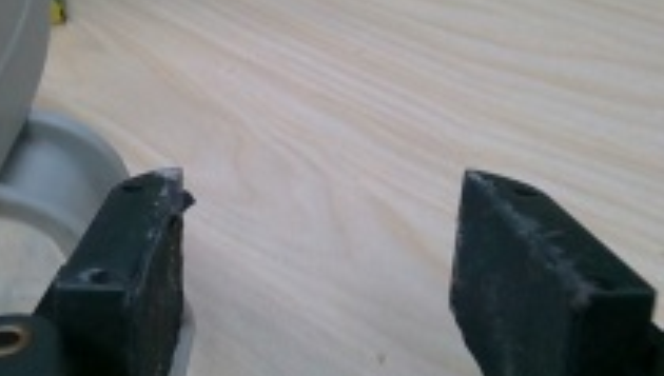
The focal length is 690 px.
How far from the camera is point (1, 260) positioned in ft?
0.701

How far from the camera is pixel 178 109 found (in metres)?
0.264

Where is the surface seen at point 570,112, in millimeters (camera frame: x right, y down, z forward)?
(84, -27, 256)

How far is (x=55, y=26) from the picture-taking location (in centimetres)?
30.8

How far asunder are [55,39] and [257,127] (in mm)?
118

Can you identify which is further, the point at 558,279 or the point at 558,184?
the point at 558,184

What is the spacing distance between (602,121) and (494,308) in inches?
6.87

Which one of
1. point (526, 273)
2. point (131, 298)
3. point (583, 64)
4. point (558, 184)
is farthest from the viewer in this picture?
point (583, 64)

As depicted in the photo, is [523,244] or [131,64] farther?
[131,64]

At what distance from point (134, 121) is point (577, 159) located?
160mm

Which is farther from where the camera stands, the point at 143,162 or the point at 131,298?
the point at 143,162

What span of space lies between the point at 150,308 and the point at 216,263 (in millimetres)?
137

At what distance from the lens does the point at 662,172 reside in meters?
0.235

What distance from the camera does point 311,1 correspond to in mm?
314

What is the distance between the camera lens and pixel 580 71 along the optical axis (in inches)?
10.72

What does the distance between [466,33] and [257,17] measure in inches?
3.57

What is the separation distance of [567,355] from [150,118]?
0.211 meters

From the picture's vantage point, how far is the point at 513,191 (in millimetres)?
103

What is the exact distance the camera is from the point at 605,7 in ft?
0.985

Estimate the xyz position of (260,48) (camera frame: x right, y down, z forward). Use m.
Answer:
(-0.031, -0.059, 0.290)

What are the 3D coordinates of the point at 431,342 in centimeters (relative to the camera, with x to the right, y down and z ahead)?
(2.6, 4.2, 19.3)

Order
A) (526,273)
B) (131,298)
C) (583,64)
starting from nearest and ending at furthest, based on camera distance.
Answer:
1. (131,298)
2. (526,273)
3. (583,64)

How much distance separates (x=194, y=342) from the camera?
0.194 meters
